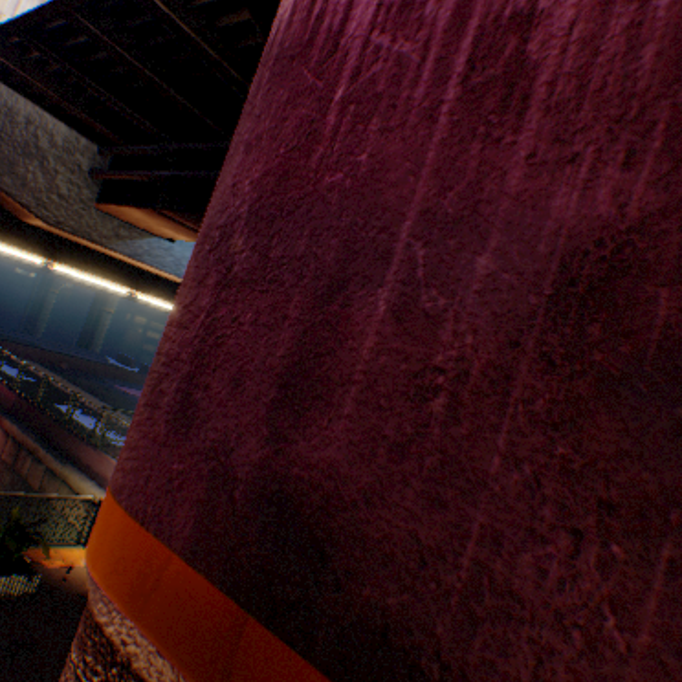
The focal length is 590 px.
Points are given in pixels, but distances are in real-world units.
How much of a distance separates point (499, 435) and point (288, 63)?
190 centimetres

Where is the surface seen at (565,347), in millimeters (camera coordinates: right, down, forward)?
(570, 11, 1521)

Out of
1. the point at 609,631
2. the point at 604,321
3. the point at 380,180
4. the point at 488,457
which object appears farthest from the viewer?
the point at 380,180

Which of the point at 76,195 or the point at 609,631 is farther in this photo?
the point at 76,195

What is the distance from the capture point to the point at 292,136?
240 cm

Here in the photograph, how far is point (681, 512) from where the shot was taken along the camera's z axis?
1294mm

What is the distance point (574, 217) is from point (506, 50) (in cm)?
66

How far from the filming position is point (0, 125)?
1091 cm

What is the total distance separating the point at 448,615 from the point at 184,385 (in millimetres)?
1381

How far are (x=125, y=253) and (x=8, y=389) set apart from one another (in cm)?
1494

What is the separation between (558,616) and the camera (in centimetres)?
139

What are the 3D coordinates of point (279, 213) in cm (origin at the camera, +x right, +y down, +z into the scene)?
(-25, -52, 233)

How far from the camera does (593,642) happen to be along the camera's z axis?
1338mm

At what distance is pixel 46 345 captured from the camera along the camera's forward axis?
53292mm

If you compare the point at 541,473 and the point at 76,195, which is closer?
the point at 541,473

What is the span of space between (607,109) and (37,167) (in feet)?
40.9

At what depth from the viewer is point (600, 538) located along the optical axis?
1.38m

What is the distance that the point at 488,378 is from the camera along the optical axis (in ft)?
5.34

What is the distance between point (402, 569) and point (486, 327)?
71 cm

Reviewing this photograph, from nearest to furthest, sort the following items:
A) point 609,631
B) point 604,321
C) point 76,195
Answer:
point 609,631, point 604,321, point 76,195

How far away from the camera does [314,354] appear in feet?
6.66

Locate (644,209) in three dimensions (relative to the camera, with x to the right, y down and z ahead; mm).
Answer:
(758, -333, 1483)

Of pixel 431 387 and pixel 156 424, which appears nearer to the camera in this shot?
pixel 431 387
